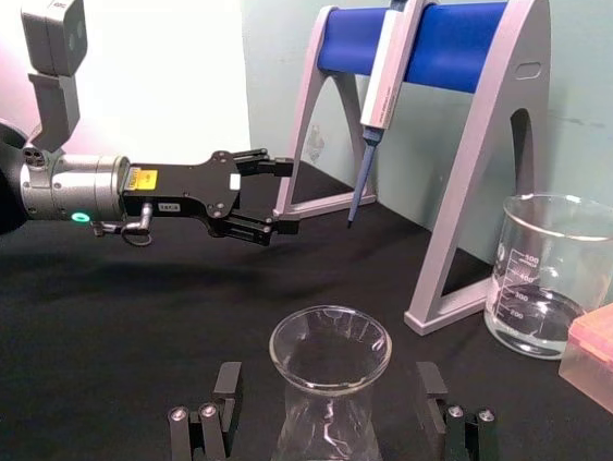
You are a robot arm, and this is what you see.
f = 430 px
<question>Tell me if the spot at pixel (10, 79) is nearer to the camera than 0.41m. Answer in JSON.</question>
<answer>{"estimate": false}</answer>
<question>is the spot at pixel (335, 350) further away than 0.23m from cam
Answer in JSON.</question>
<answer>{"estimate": false}</answer>
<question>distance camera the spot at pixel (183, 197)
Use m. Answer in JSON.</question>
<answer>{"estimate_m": 0.356}</answer>
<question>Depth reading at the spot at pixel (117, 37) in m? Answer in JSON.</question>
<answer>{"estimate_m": 0.910}</answer>
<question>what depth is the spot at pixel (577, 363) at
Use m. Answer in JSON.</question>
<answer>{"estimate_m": 0.321}</answer>
